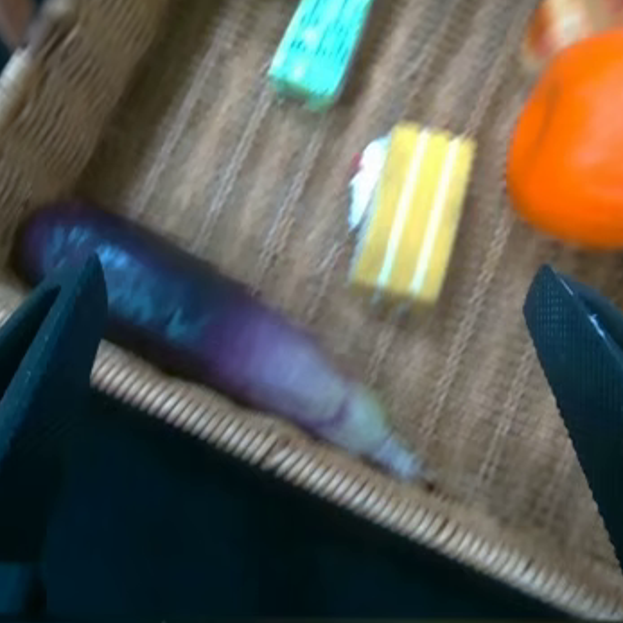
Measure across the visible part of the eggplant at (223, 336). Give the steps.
Physical size ≈ 15.3 cm
Opposite edges: (24, 226), (393, 431)
Apparent size = sqrt((393 - 24)^2 + (431 - 226)^2) = 422 px
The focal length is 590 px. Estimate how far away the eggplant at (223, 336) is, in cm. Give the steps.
Distance = focal length * physical size / apparent size = 590 * 15.3 / 422 = 21.4 cm
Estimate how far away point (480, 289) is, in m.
0.242
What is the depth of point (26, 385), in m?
0.089
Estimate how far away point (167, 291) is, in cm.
20.3
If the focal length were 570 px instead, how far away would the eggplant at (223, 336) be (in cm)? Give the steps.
Distance = focal length * physical size / apparent size = 570 * 15.3 / 422 = 20.7 cm
